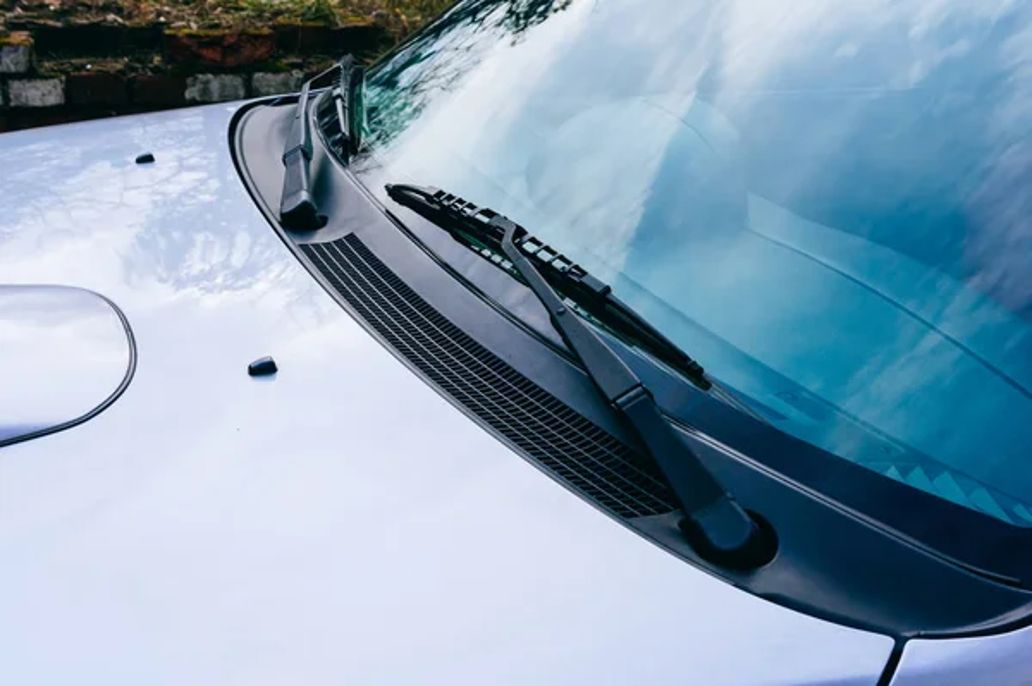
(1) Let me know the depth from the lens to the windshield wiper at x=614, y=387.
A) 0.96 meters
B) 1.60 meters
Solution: B
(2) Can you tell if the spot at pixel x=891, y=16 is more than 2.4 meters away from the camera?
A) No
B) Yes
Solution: A
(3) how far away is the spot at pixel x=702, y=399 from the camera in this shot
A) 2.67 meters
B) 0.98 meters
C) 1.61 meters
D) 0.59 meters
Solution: C
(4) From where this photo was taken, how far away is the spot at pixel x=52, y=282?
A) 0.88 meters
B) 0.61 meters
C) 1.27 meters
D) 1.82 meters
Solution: D
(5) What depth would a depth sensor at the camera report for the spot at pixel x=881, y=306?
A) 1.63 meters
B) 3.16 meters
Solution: A
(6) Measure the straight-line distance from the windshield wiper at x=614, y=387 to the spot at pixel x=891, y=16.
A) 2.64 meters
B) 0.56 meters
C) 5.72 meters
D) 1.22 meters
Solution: B
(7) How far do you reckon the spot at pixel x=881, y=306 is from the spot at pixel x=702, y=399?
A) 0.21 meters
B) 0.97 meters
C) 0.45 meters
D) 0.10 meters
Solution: A
